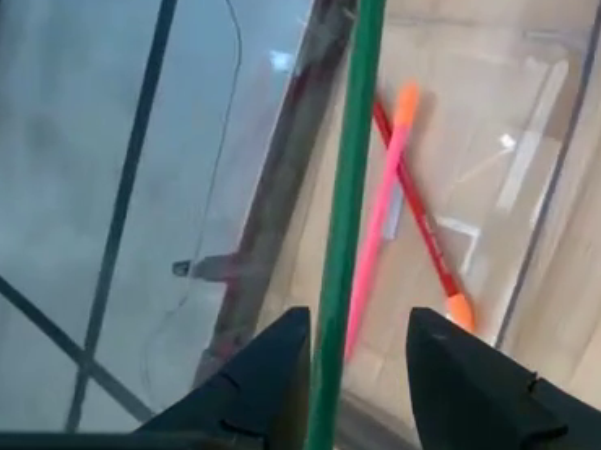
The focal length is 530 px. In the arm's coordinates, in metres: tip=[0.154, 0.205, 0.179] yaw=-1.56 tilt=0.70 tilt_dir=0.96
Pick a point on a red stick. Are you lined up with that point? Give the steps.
Red stick: pixel (415, 200)
Where the gripper would land if lowered vertically: (547, 292)
Offset right in the image ≈ -0.068 m
Offset up in the image ≈ 0.052 m
Image right, in the arm's axes = (cos(yaw), sin(yaw)) = (cos(-1.56), sin(-1.56)) = (0.011, -1.000)
Image up, in the arm's axes = (-sin(yaw), cos(yaw)) = (1.000, 0.011)
Move = offset right * image right + offset up * image up = -0.068 * (0.011, -1.000) + 0.052 * (1.000, 0.011) = (0.051, 0.069) m
Goal = tip + move = (0.154, 0.205) + (0.051, 0.069) = (0.205, 0.274) m
Length of the move = sqrt(0.051^2 + 0.069^2) = 0.086 m
Lined up (within 0.02 m)? 0.086 >= 0.02, so no
